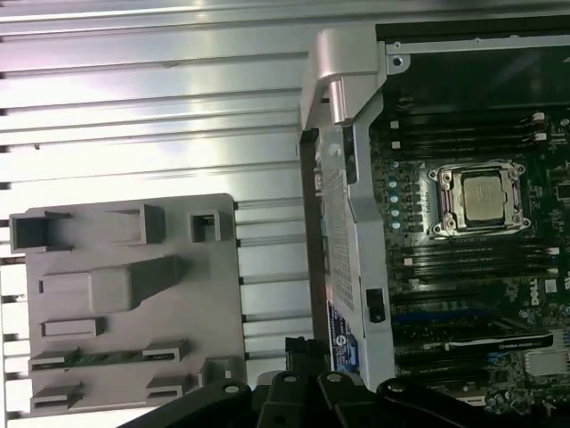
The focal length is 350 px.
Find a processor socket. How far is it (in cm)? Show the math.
Position in the image: (479, 193)
Opposite edges: (439, 201), (520, 195)
Size in pixels = sqrt((520 - 439)^2 + (201 - 195)^2) = 81 px
Actual size: about 8.6 cm
Depth = focal length * actual size / size in pixels = 350 * 8.6 / 81 = 37.2 cm
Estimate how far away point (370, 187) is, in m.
0.22
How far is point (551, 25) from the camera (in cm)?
21.6
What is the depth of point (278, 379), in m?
0.12
